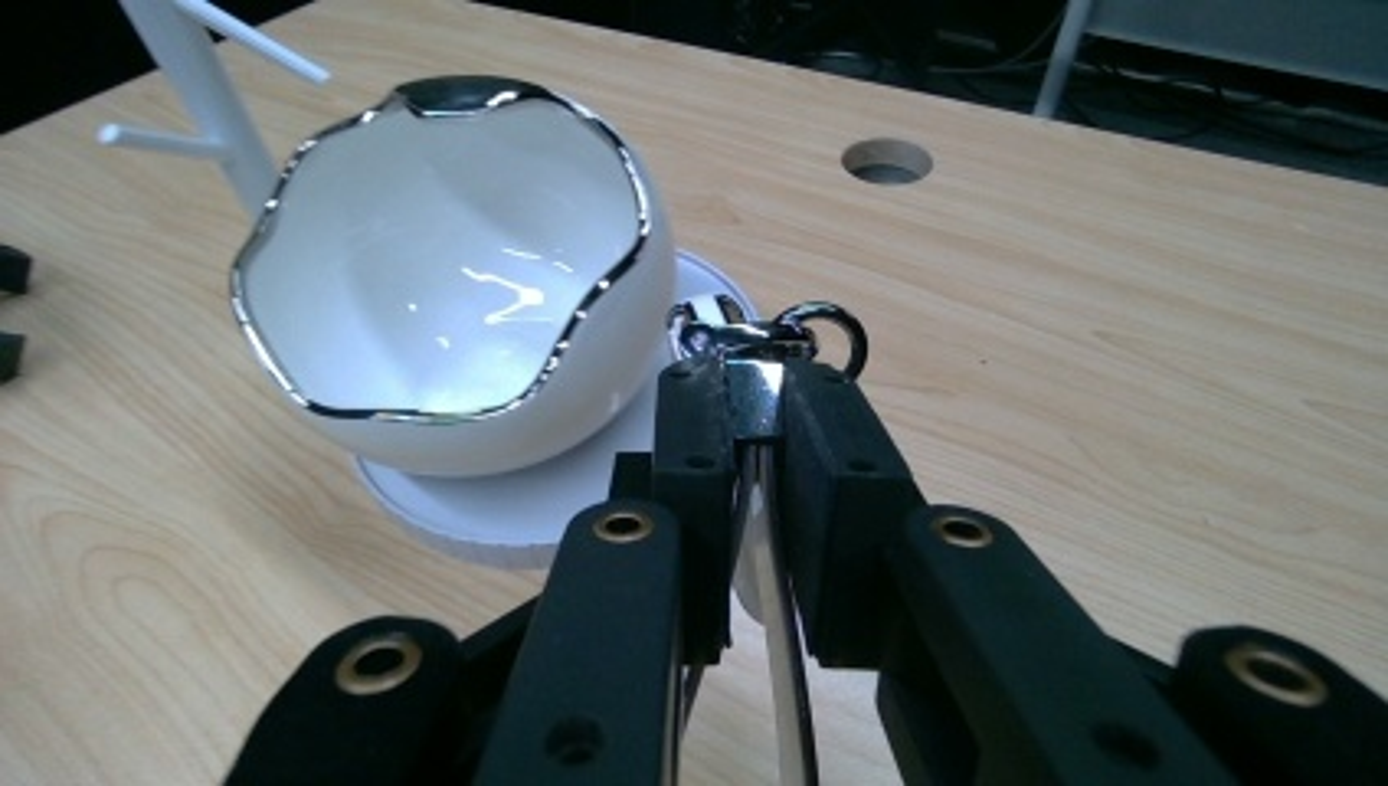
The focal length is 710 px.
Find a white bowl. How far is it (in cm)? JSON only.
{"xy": [456, 266], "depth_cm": 27.8}
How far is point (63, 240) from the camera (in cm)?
39.5
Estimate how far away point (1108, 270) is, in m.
0.323
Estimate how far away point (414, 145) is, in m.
0.251
